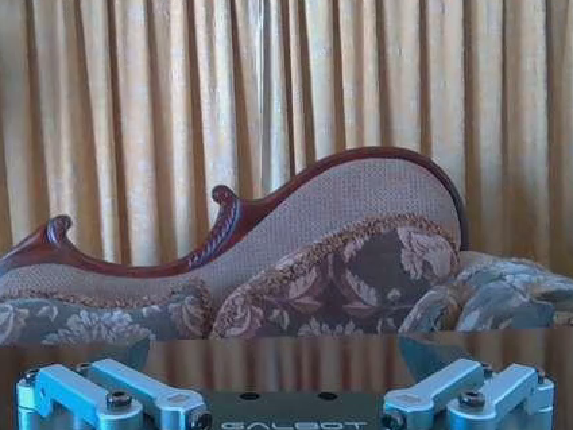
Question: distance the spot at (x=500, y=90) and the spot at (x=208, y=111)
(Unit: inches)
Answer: 49.9

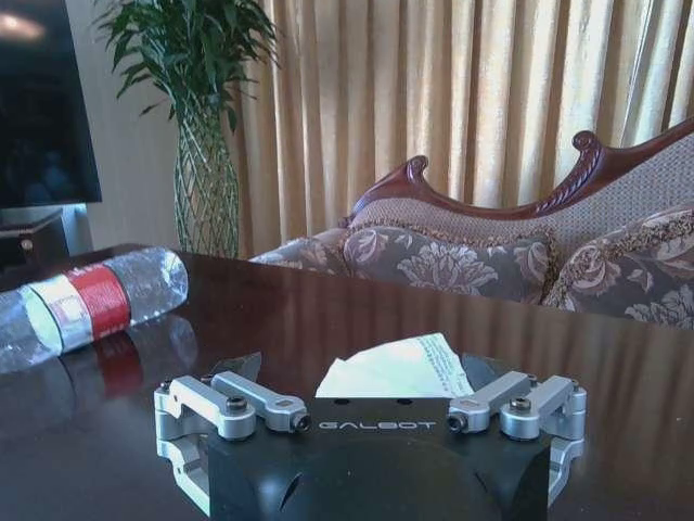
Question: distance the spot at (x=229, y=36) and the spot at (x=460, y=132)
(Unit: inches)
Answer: 44.5

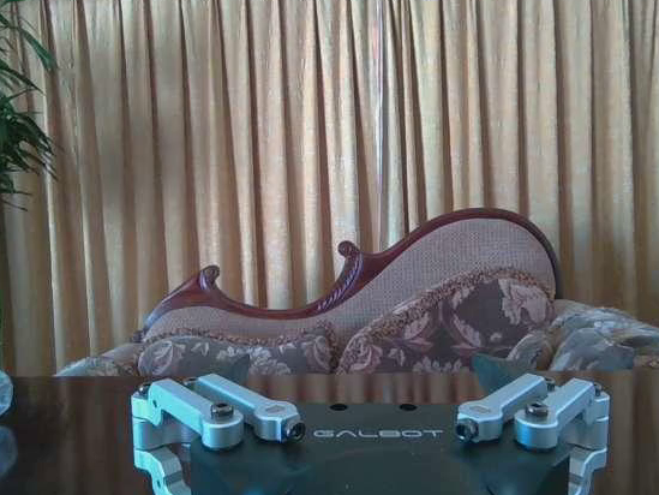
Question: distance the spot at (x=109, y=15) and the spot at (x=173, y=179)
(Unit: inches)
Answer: 36.2

